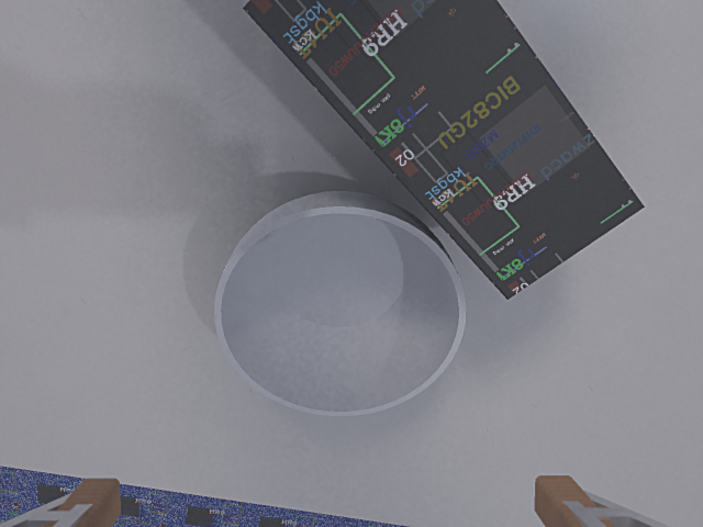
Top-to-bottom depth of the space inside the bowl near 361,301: 0.05m
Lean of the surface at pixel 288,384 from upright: 5 deg
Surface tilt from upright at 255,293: 36 deg
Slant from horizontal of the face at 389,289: 0 deg
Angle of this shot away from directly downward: 29 deg
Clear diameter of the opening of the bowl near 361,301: 0.11m
